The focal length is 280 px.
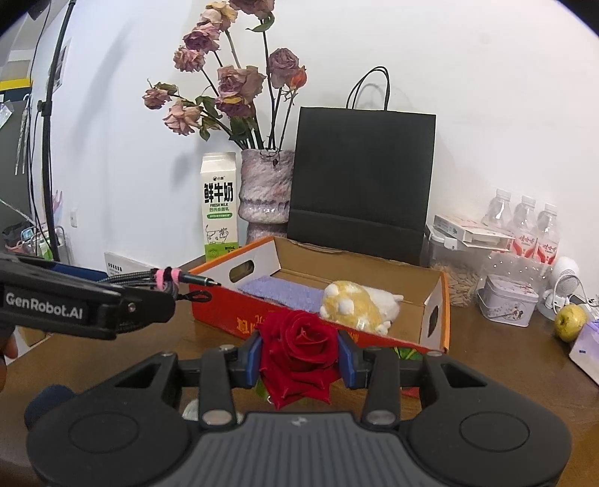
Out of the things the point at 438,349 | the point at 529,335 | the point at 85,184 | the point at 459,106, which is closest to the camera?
the point at 438,349

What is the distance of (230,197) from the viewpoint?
525mm

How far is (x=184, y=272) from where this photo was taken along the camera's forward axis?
19.5 cm

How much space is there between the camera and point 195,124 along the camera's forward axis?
442mm

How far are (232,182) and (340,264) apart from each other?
0.261 m

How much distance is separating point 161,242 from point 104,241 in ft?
1.466

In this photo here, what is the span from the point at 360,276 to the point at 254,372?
0.404m

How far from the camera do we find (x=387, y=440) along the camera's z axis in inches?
1.88

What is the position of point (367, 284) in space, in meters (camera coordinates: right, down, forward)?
(0.118, 0.025, 0.482)

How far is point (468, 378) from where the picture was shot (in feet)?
0.231

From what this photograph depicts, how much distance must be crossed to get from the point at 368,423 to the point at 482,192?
0.574 meters

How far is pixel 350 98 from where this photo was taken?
50.1 centimetres

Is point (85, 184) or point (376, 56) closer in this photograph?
point (376, 56)

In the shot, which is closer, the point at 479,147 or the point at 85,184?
the point at 479,147

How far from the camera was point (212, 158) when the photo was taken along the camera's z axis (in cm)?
51.5

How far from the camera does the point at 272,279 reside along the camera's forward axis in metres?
0.476

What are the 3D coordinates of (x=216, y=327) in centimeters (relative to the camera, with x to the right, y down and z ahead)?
(-11.5, 7.8, 36.2)

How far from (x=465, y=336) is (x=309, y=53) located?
25.72 inches

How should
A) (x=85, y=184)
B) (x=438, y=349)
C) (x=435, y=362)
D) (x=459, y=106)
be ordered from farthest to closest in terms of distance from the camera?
(x=85, y=184) → (x=459, y=106) → (x=438, y=349) → (x=435, y=362)

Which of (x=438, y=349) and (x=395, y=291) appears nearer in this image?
(x=438, y=349)

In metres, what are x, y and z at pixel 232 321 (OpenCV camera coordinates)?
(-0.086, 0.065, 0.340)

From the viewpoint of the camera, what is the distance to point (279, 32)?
1.610ft

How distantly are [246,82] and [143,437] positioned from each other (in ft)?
1.583
